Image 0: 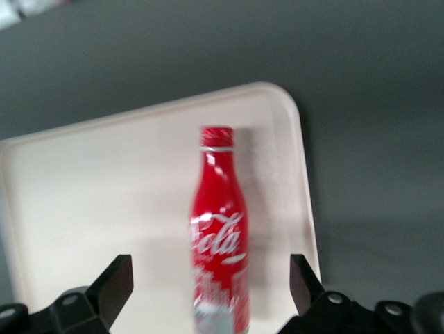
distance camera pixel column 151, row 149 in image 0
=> 299 mm.
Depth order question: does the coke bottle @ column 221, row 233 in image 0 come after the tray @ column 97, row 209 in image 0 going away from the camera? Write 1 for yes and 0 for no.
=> 0
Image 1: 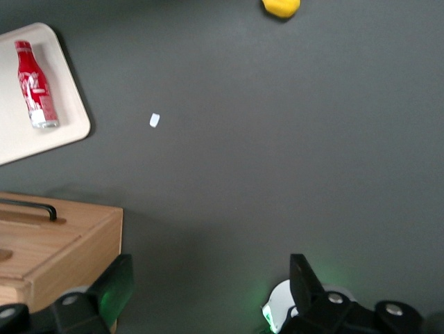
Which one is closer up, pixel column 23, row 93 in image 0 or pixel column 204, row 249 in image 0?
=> Pixel column 204, row 249 in image 0.
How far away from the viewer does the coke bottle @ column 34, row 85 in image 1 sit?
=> 586 mm.
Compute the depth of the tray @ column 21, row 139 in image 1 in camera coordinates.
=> 653 mm.
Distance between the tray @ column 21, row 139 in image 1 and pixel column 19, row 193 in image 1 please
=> 140 mm.
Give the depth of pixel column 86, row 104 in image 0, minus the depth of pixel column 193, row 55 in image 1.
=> -293 mm.
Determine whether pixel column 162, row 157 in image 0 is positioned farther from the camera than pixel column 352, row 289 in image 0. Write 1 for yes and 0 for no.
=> 1
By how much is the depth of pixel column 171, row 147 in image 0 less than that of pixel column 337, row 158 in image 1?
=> 358 mm.
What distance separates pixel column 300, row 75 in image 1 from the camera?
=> 619 mm.
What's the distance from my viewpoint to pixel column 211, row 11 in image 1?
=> 598 mm.
